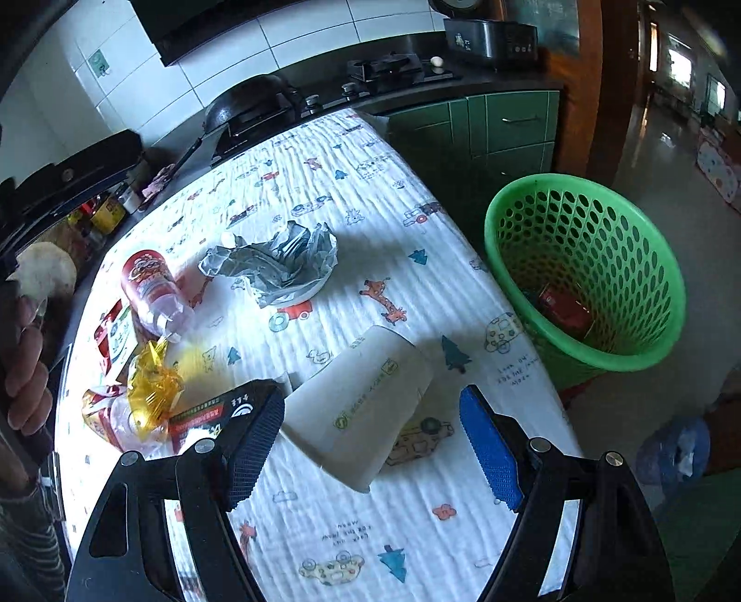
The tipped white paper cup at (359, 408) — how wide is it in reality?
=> 6 cm
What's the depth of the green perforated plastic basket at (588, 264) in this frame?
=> 36 cm
